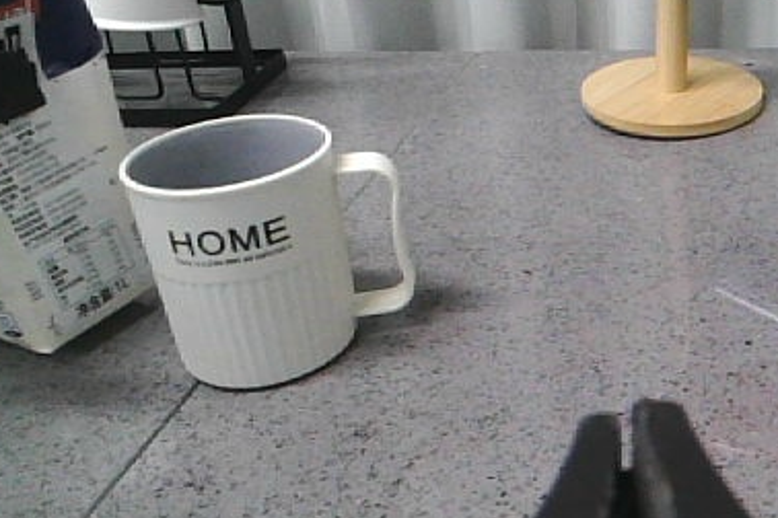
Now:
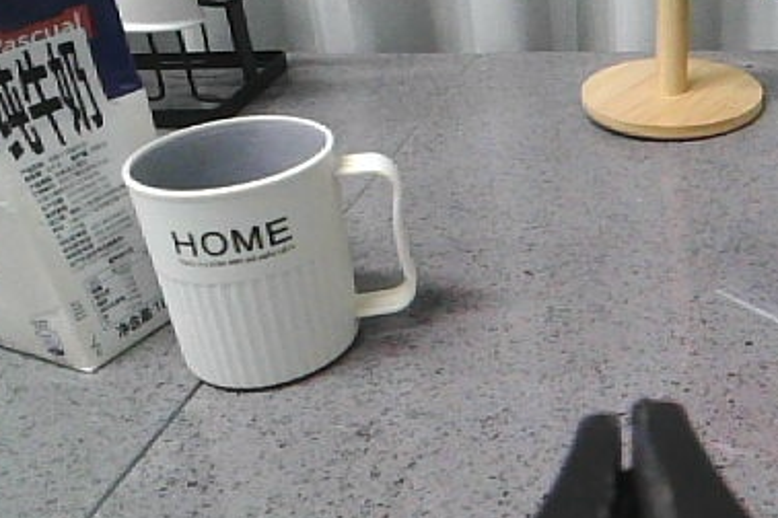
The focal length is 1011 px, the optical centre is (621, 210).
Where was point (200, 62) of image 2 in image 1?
[199, 61]
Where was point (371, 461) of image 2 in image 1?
[369, 461]
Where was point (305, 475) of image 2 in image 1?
[302, 476]
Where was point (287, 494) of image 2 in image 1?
[284, 494]
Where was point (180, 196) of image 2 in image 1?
[177, 195]
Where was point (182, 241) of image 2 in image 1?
[179, 241]
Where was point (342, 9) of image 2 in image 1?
[342, 7]
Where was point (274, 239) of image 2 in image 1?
[272, 238]
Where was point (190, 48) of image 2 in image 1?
[189, 47]
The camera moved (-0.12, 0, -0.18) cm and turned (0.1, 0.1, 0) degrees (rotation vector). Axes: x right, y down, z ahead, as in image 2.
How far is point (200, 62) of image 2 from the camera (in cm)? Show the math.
Same point in image 1: (199, 61)
Lens distortion: small
Corrected for the turn = (199, 61) rotated by (-0.1, -0.1, 0) degrees = (197, 63)
Shift in x = 197 - 200 = -3 px, too small to triangulate
Depth ~ 81.7 cm
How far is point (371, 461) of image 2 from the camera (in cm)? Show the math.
Same point in image 1: (369, 461)
Lens distortion: small
Corrected for the turn = (369, 461) rotated by (-0.1, -0.1, 0) degrees = (367, 463)
Shift in x = 367 - 371 = -4 px, too small to triangulate
Depth ~ 39.0 cm
